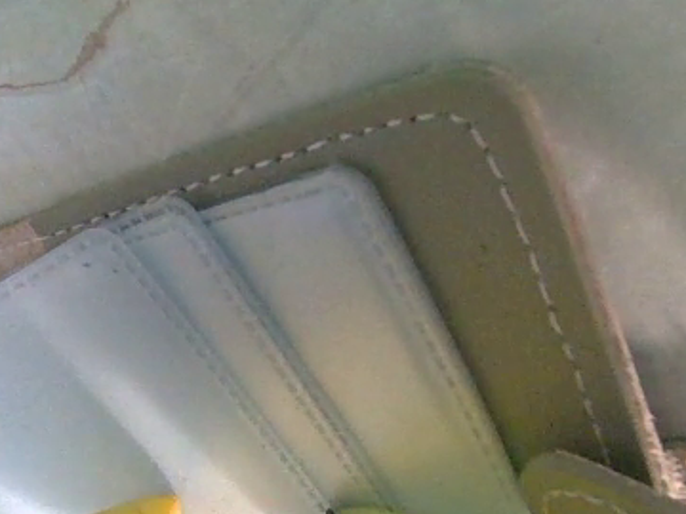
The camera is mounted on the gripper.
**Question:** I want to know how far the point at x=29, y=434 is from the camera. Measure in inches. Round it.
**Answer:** 3 in

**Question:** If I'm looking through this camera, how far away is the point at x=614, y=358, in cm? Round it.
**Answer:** 7 cm

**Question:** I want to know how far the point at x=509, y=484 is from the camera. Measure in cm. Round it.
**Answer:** 8 cm

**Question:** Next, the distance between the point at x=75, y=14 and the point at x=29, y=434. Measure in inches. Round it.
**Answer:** 2 in

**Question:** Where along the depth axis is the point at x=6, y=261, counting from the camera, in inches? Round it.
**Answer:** 4 in

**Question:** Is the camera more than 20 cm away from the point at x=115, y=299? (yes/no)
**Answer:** No

